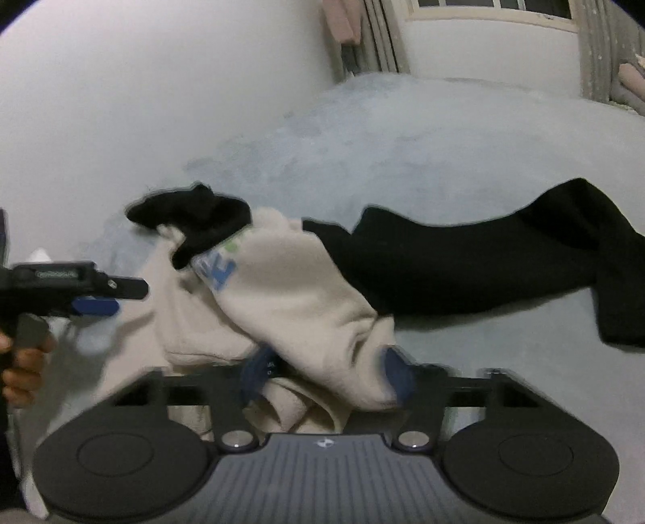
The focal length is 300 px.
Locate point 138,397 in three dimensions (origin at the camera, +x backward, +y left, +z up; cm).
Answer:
(-7.2, 5.5, -3.5)

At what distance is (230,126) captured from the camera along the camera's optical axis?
1418mm

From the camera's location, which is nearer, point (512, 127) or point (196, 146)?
point (512, 127)

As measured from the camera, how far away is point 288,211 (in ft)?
1.239

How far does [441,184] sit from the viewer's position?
14.02 inches

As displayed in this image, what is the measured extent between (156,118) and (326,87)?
1516mm

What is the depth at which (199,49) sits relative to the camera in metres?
1.083

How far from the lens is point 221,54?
1.205 meters

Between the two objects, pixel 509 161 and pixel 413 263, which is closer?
pixel 413 263

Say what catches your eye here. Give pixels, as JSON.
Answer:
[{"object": "black garment", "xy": [483, 258]}, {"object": "cream sweatshirt", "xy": [306, 306]}]

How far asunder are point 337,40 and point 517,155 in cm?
193.2

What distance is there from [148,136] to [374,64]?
5.831ft

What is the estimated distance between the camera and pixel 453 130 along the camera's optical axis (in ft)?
1.693

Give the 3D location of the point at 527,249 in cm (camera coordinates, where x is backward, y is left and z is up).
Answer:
(-21.2, -17.3, 2.5)

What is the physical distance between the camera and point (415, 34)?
167.2 cm

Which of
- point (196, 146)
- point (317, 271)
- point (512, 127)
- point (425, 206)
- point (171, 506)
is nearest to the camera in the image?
point (171, 506)

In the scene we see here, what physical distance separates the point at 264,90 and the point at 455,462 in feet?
6.423

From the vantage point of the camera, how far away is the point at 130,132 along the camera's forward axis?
95.3cm
